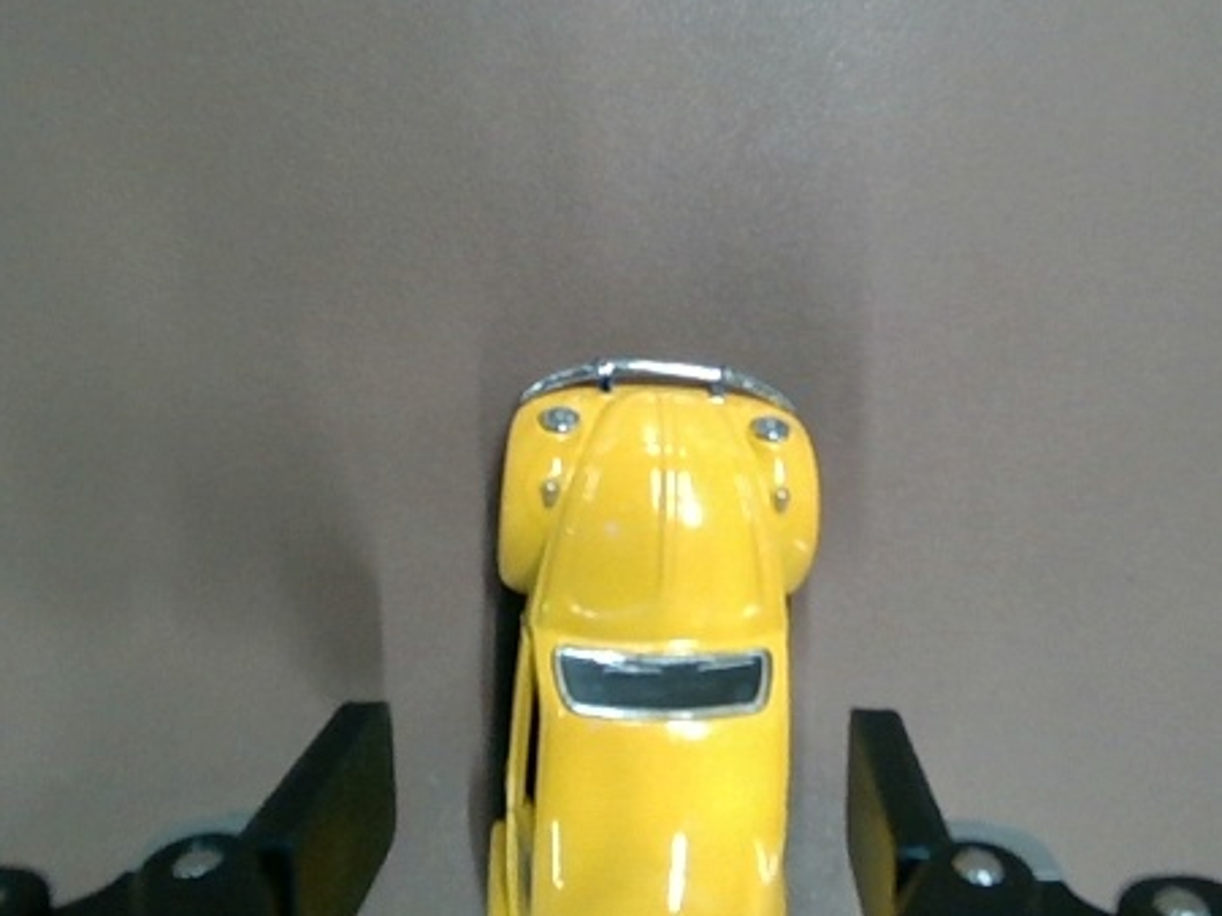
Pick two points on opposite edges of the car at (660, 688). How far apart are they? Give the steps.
True size ≈ 3.7 cm
Edges: (515, 685), (788, 692)
Apparent size = √((788 - 515)² + (692 - 685)²) = 273 px
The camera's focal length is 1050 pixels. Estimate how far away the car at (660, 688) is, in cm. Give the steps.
Distance = focal length × true size / apparent size = 1050 × 3.7 / 273 = 14.2 cm
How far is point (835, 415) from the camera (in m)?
0.173
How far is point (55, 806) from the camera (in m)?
0.159
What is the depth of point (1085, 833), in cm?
18.6
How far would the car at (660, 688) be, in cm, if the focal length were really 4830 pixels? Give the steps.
Distance = focal length × true size / apparent size = 4830 × 3.7 / 273 = 65.5 cm
